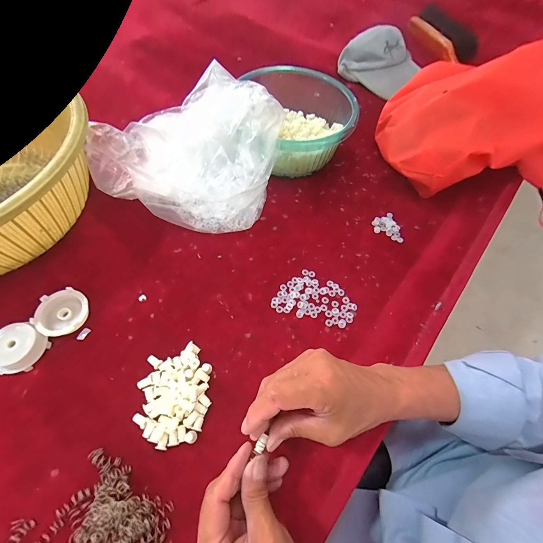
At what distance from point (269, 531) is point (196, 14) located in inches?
42.73

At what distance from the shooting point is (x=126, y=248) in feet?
1.314

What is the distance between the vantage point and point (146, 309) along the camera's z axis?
36.2 cm

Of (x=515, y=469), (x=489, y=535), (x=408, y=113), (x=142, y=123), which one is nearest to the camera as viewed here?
(x=489, y=535)

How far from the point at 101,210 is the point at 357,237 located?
1.282ft

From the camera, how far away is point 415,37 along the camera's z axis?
2.565 feet

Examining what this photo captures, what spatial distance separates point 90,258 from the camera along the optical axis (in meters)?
0.387

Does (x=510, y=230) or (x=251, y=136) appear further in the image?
(x=510, y=230)

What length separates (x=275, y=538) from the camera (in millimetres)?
213

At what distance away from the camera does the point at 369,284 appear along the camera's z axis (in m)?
0.395

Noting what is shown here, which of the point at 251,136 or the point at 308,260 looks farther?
the point at 308,260

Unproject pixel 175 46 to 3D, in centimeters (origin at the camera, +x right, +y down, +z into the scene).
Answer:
(-23.6, -55.5, 68.5)

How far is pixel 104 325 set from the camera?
1.144 feet

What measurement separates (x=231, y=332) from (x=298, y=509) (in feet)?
0.631

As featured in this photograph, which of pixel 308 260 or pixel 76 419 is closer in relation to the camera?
pixel 76 419

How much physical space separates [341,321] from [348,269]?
0.083 metres

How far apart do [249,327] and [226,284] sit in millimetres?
69

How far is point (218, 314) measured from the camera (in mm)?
363

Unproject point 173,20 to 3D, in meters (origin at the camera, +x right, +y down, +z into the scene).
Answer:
(-0.263, -0.675, 0.749)

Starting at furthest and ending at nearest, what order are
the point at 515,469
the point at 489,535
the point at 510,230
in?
the point at 510,230, the point at 515,469, the point at 489,535

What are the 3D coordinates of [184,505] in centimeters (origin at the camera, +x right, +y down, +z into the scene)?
(-8.3, 22.3, 26.6)

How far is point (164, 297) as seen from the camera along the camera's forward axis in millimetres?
371

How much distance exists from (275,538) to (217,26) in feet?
3.219
